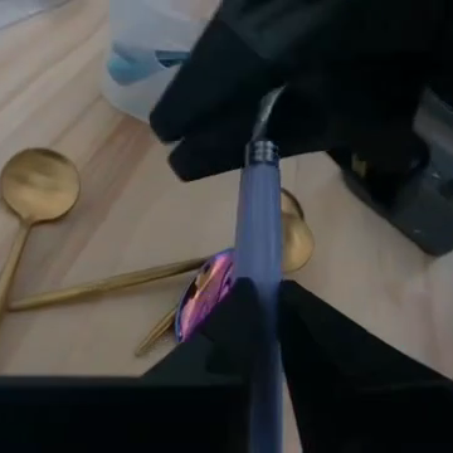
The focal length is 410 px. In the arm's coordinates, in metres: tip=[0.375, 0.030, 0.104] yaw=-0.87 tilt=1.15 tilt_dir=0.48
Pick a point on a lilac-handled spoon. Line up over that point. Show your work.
Lilac-handled spoon: at (258, 238)
Going straight down, the gripper lands at: (149, 424)
Gap right in the picture ~ -0.006 m (measured in the arm's xy plane; from this camera angle, the point appears right of the landing spot)
Gap up in the picture ~ 0.016 m
Picture right, in the arm's axes = (cos(yaw), sin(yaw)) = (cos(-0.87), sin(-0.87)) = (0.645, -0.764)
Picture up, in the arm's axes = (-sin(yaw), cos(yaw)) = (0.764, 0.645)
Move = gap right * picture right + gap up * picture up = -0.006 * (0.645, -0.764) + 0.016 * (0.764, 0.645) = (0.008, 0.015) m
Goal = tip + move = (0.375, 0.030) + (0.008, 0.015) = (0.383, 0.045) m
Distance to move = sqrt(0.008**2 + 0.015**2) = 0.017 m
Already lined up (within 0.02 m)? 0.017 < 0.02, so yes
